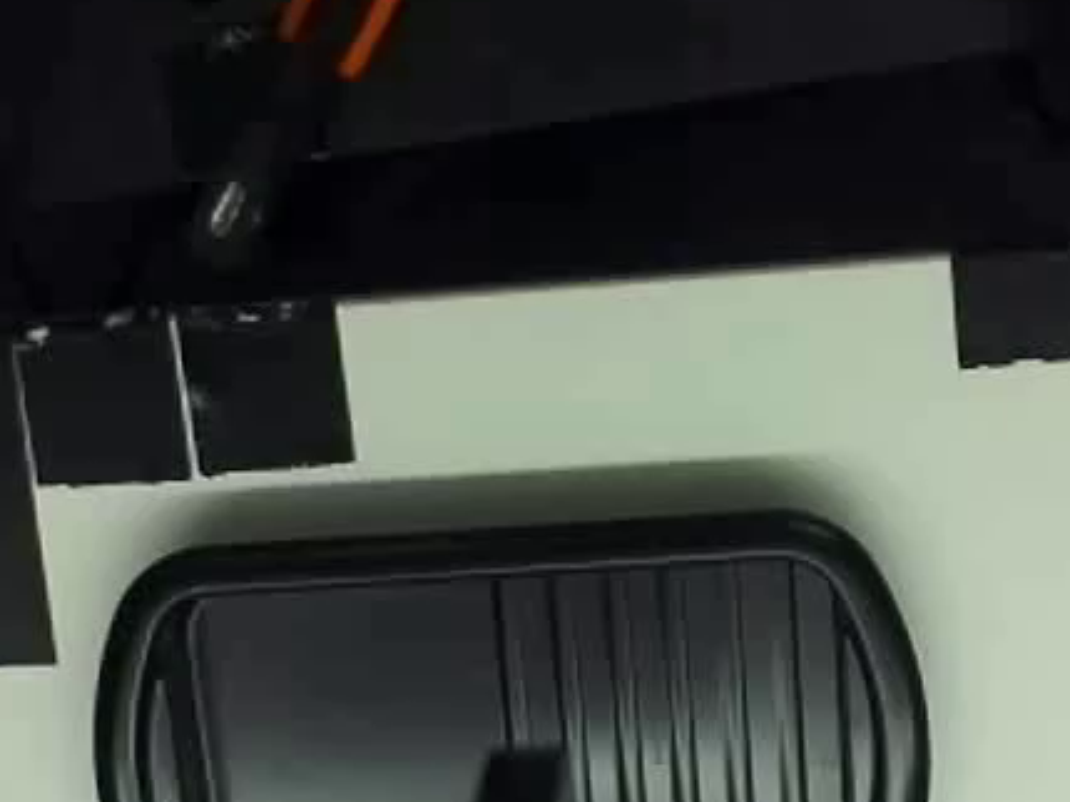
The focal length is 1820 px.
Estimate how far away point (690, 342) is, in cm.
56.1
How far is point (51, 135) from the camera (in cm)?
55.1
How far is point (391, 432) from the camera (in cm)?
57.3
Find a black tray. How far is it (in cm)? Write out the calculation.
Position in the image: (673, 646)
Opposite edges: (101, 782), (926, 740)
Apparent size = √((926 − 101)² + (782 − 740)²) = 826 px
Actual size ≈ 26.1 cm
Distance from the camera = focal length × actual size ÷ apparent size = 1820 × 26.1 ÷ 826 = 57.5 cm
